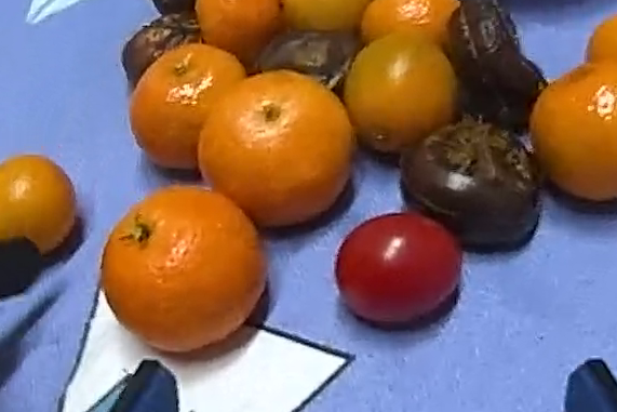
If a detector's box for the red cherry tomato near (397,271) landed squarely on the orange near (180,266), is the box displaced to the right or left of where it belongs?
left
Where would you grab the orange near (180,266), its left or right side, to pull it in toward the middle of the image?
right
